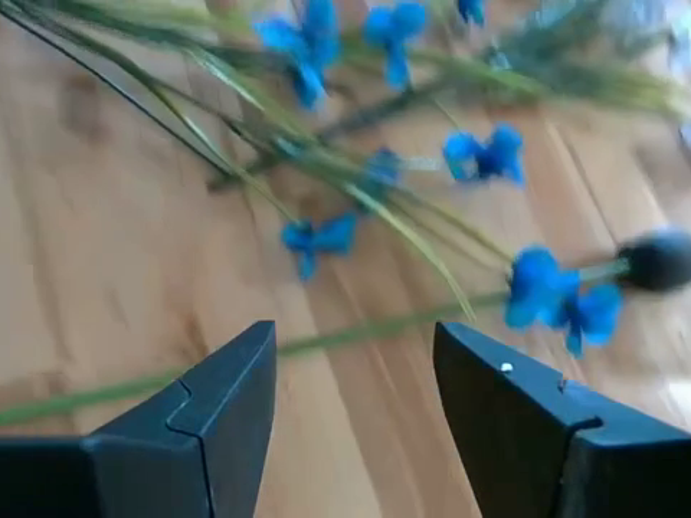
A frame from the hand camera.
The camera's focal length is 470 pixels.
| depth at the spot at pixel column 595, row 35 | 293 millimeters |
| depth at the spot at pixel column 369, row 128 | 231 millimeters |
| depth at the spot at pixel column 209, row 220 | 190 millimeters |
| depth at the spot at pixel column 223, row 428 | 64 millimeters |
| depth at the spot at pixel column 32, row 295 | 160 millimeters |
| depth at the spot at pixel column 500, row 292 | 223 millimeters |
